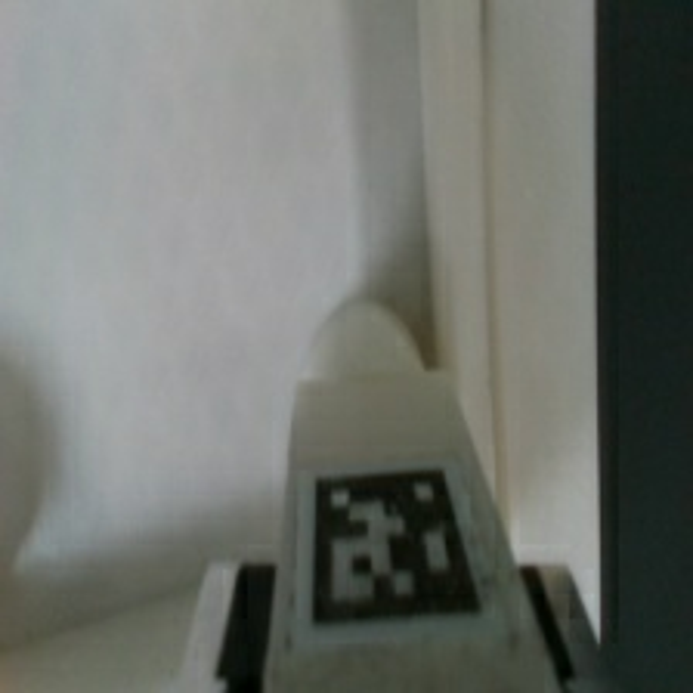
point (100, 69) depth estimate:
111 mm.
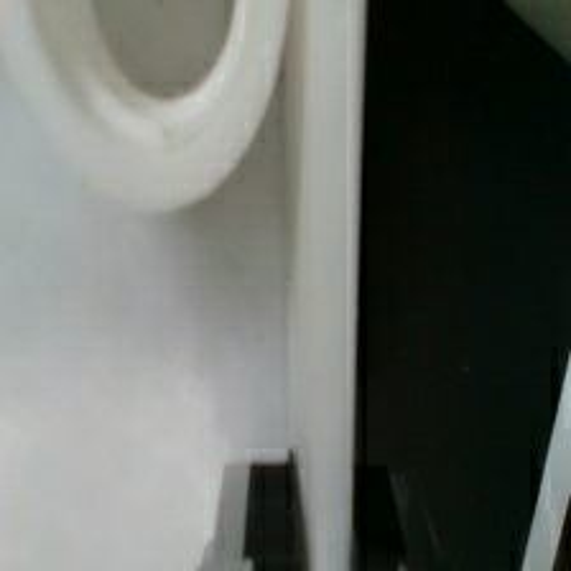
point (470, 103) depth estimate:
89 mm.
